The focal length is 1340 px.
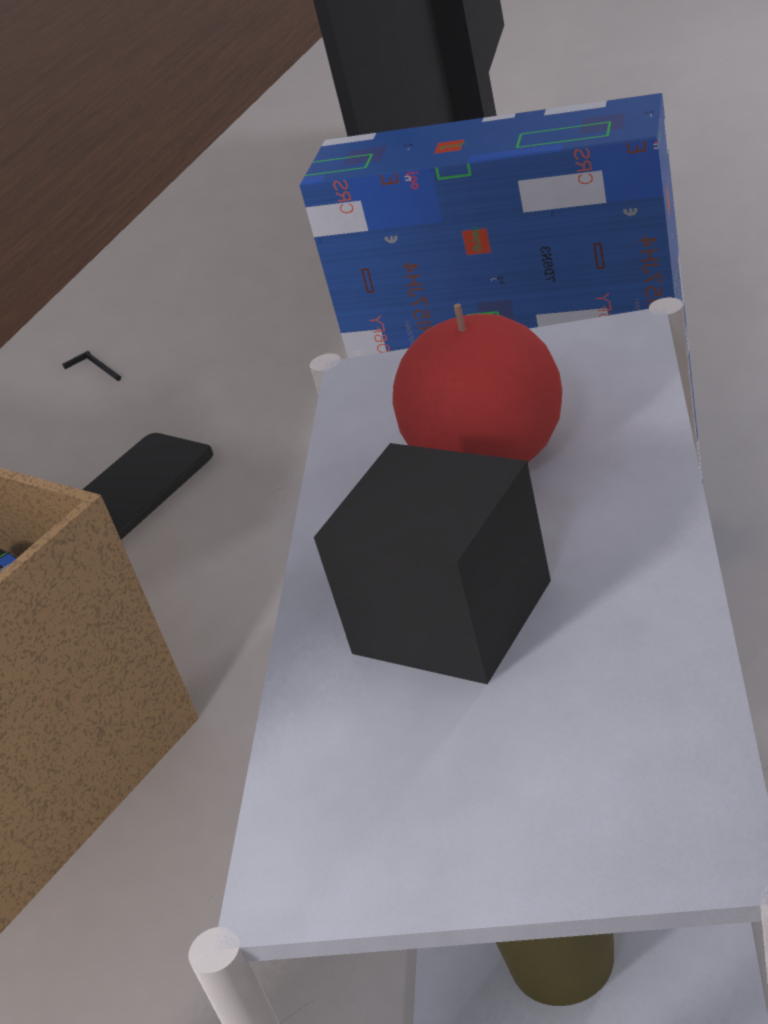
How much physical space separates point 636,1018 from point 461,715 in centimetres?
24.0

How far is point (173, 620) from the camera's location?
88.2cm

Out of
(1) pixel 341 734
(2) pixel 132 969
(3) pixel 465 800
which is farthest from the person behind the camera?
(2) pixel 132 969

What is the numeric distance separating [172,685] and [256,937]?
1.371 feet

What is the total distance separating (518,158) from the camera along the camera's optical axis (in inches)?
25.98

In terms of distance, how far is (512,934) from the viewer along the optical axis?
35.6cm

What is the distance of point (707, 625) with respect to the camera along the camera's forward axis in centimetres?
42.5

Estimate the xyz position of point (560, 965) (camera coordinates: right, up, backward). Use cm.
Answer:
(7.5, -19.2, -56.8)

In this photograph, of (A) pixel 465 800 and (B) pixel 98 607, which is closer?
(A) pixel 465 800

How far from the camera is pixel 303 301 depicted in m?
1.204

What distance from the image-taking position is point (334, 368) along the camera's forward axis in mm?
606

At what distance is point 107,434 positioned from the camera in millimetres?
1095

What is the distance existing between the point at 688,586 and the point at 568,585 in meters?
0.040

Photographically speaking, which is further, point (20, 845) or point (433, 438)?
point (20, 845)

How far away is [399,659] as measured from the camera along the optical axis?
44.0 cm

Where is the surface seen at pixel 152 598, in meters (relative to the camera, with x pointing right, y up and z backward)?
(-0.157, -0.059, -0.906)

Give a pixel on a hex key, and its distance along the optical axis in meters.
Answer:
(94,361), 1.193 meters

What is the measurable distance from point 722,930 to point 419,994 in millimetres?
140
